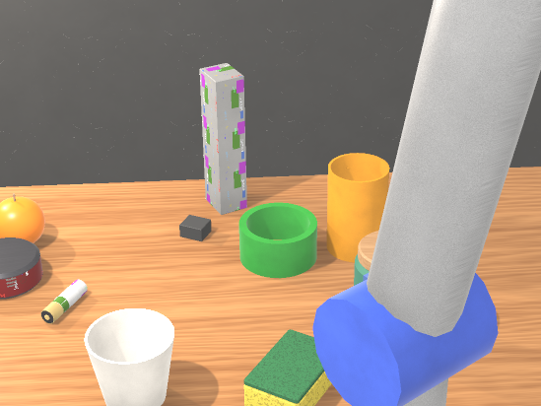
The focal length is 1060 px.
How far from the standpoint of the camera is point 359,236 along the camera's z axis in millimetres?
1258

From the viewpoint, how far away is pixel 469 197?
718 millimetres

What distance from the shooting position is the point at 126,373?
3.303 feet

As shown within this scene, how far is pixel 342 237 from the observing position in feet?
4.15

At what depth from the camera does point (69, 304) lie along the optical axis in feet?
3.92

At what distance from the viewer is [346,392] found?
2.798 ft

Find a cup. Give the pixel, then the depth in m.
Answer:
(131, 344), 1.083 m

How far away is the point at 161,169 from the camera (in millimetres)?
1831

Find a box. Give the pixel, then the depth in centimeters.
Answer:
[224, 137], 132.0 centimeters

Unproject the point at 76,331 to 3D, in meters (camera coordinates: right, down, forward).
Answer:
(-0.213, 0.141, 1.167)

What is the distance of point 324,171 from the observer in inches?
72.93

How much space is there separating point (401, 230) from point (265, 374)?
34.2cm

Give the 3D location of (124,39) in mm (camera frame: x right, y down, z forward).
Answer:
(-236, -264, 1705)

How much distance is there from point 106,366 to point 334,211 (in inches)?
14.59

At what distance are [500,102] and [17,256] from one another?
0.73 meters

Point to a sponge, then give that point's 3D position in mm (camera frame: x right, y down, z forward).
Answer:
(287, 379), at (16, 173, 1038)
